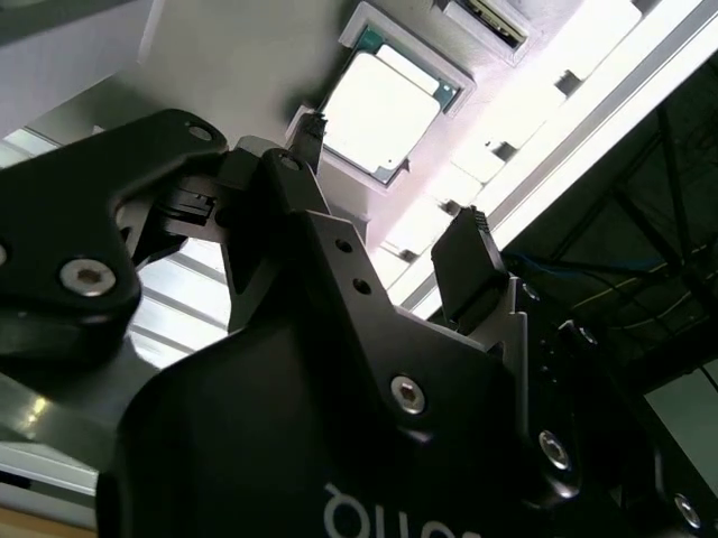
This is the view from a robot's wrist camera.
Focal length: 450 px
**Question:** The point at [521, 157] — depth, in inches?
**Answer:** 8.8

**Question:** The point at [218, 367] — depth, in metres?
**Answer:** 0.066

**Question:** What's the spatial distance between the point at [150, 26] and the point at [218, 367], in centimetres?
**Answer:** 17.7

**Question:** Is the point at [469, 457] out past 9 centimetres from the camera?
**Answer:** No.

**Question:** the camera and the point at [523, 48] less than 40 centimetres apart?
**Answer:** Yes.

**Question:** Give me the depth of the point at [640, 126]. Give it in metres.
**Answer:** 1.009

